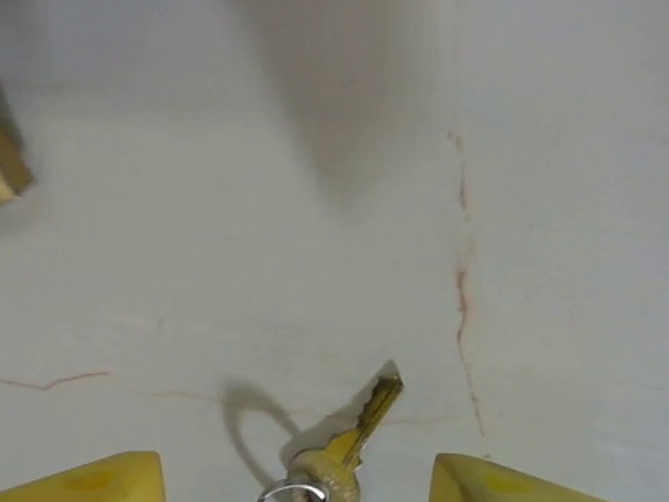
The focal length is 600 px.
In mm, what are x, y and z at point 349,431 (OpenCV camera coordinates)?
(3, 35, 117)

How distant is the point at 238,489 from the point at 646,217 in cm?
9.4

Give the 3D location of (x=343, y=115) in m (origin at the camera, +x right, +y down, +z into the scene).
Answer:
(0.001, -0.024, 0.107)

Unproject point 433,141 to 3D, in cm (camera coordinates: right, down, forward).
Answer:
(1.7, -1.9, 10.5)

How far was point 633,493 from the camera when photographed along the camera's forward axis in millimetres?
109

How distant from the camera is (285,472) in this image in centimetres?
12.2

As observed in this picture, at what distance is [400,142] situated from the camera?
10.6cm

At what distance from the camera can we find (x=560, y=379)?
10.8cm

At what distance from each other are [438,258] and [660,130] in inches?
1.58

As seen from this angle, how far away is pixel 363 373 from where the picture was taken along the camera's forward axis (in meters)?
0.115

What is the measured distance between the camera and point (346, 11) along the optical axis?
0.342 ft

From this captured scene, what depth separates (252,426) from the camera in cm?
12.1

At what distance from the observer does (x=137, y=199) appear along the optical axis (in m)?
0.118

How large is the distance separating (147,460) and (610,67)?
9.4cm

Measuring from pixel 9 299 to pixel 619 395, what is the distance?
125 millimetres

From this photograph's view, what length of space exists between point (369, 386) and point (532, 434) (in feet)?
0.100

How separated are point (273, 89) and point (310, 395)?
0.059 meters

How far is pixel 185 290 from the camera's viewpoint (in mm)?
119
